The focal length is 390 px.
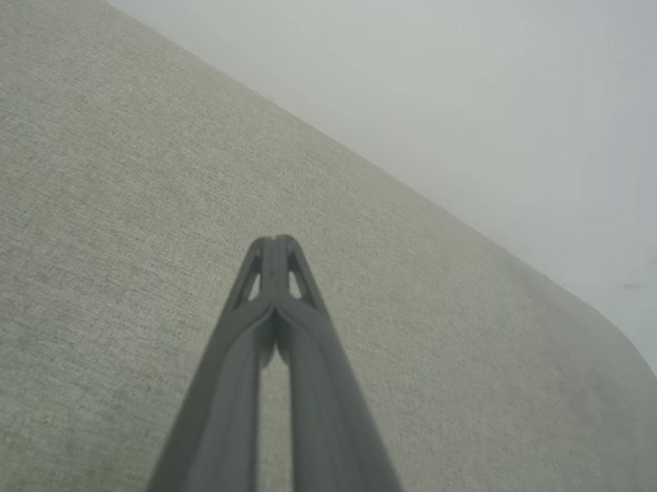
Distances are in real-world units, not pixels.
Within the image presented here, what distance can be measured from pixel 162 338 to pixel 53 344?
46 millimetres

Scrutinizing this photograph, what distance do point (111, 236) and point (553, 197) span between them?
2.435 ft

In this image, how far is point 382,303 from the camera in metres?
0.297

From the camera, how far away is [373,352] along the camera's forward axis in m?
0.263

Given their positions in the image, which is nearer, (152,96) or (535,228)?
(152,96)

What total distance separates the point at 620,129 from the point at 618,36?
153 millimetres

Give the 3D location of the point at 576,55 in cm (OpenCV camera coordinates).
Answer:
(35.6, -27.3, 56.4)

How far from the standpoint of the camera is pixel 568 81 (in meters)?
0.588

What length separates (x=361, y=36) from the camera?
1.793 ft

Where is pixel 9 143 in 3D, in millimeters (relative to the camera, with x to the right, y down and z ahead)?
(-175, -56, 193)

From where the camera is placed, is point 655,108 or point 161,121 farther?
point 655,108

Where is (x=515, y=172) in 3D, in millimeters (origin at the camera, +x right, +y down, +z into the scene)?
(319, -128, 690)

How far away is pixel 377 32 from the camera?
21.35 inches

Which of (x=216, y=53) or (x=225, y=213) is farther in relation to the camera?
(x=216, y=53)

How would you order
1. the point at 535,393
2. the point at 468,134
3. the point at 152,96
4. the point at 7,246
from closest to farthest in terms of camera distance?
1. the point at 7,246
2. the point at 152,96
3. the point at 535,393
4. the point at 468,134

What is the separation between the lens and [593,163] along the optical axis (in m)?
0.680

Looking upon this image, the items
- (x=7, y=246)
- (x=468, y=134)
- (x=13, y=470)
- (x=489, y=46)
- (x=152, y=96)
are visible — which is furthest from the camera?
(x=468, y=134)

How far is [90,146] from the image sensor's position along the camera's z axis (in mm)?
224

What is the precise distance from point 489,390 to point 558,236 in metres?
0.584

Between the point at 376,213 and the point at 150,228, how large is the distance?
225mm

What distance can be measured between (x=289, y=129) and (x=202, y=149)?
0.137 m

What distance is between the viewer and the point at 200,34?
54.7cm

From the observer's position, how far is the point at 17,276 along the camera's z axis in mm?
159
